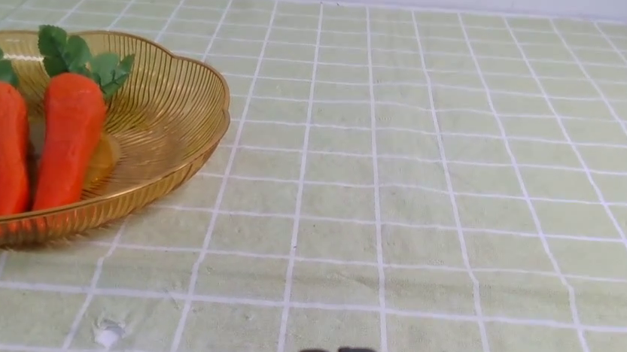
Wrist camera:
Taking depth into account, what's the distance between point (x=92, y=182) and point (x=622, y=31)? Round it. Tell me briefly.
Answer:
It comes to 0.56 m.
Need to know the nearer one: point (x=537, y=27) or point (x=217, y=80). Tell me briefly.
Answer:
That's point (x=217, y=80).
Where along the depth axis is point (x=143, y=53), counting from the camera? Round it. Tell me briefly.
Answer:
It's roughly 0.52 m from the lens.
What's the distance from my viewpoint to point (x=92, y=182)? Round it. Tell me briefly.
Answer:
That's 0.42 m.
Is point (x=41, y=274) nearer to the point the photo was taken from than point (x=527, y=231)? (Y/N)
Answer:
Y
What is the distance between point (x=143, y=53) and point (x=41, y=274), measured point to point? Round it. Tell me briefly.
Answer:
That's roughly 0.22 m.
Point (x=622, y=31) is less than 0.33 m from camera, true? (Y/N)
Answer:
N
